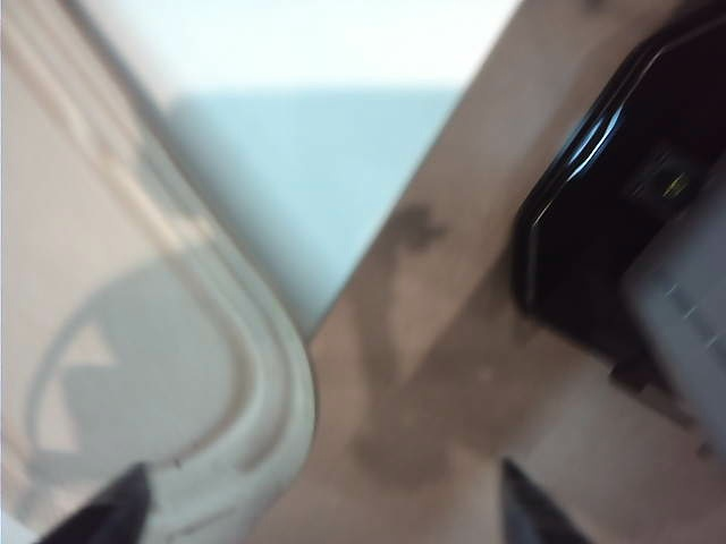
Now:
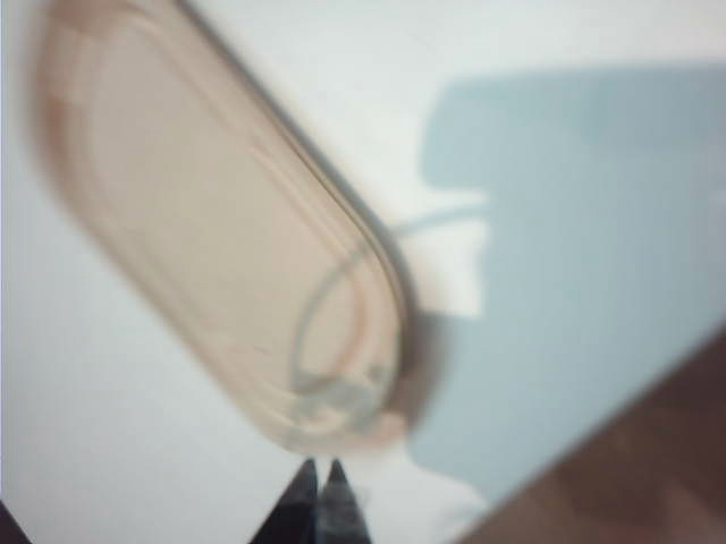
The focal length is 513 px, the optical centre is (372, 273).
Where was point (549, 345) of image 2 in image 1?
[190, 377]
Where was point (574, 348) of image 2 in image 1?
[213, 376]
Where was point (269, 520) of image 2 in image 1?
on the gripper
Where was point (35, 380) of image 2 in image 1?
out of view
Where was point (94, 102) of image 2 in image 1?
out of view
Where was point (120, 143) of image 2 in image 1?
out of view
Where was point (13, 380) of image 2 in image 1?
out of view
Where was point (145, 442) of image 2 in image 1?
out of view
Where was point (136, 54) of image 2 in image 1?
out of view
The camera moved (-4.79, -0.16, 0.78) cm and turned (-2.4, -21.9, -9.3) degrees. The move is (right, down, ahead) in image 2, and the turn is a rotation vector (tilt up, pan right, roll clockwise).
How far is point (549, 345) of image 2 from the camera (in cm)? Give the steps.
Same point in image 1: (190, 377)
Lens distortion: small
With the camera's turn undone = (190, 377) rotated by (2.4, 21.9, 9.3) degrees = (381, 336)
Shift in x = 381 - 549 = -168 px
Pixels from centre = 381 - 372 = 9 px
Depth = (focal length * move right - pixels from centre * move ahead) / shift = (513 * (-4.79) - 9 * 0.78) / (-168) = (-2457.27 - 7.02) / (-168) = -2464.29 / (-168) = 14.7 cm
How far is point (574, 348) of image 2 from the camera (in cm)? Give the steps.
Same point in image 1: (213, 376)
Lens distortion: small
With the camera's turn undone = (213, 376) rotated by (2.4, 21.9, 9.3) degrees = (402, 339)
Shift in x = 402 - 574 = -172 px
Pixels from centre = 402 - 372 = 30 px
Depth = (focal length * move right - pixels from centre * move ahead) / shift = (513 * (-4.79) - 30 * 0.78) / (-172) = (-2457.27 - 23.4) / (-172) = -2480.67 / (-172) = 14.4 cm
